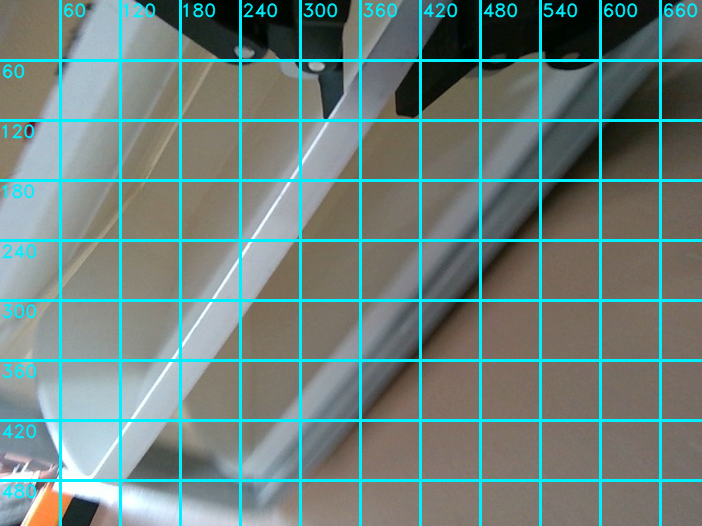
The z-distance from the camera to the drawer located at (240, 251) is 146 mm.
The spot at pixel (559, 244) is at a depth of 150 mm.
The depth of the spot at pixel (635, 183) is 137 mm.
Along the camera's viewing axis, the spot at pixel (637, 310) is 116 mm out.
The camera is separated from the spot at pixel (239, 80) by 363 mm.
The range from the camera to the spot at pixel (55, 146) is 144 mm.
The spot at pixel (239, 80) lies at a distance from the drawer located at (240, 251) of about 270 mm.
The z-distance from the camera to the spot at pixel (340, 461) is 188 mm.
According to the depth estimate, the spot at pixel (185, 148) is 378 mm from the camera.
